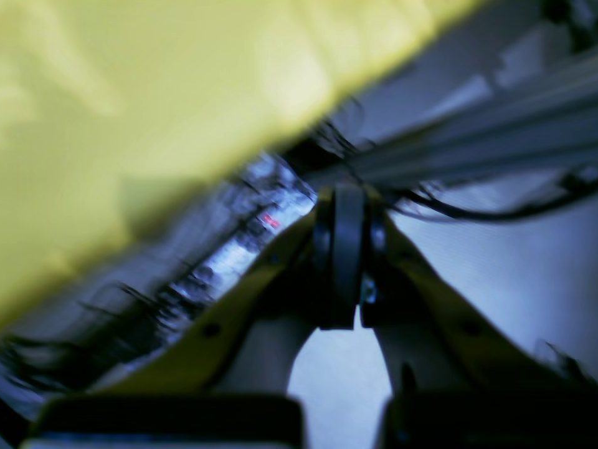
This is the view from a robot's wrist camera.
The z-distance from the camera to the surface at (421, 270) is 7.9cm.
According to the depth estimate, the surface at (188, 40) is 21.6cm from the camera.
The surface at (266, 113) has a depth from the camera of 22.7cm.
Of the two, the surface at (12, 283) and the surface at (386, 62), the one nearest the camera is the surface at (12, 283).
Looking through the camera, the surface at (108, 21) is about 20.7cm away.
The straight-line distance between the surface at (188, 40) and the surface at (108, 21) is 4.2cm.
